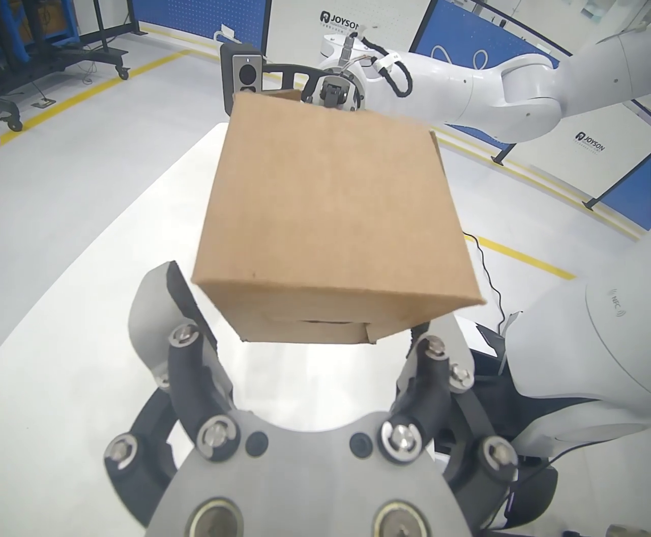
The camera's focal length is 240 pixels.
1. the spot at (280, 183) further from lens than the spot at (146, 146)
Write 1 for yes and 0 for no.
0
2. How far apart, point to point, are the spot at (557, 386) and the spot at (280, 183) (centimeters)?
~50.5 cm
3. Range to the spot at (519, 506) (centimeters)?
~52.7 cm
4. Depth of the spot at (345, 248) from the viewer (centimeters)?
~6.6 cm
